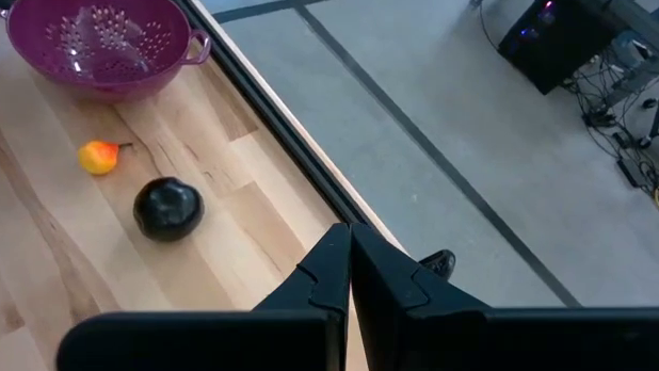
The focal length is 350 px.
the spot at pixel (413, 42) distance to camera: 213 cm.
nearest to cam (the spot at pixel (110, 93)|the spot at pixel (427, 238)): The spot at pixel (110, 93).
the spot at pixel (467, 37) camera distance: 235 cm.
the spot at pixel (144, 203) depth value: 29 cm.
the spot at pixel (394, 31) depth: 213 cm.
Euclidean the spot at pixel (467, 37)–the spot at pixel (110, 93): 250 cm.
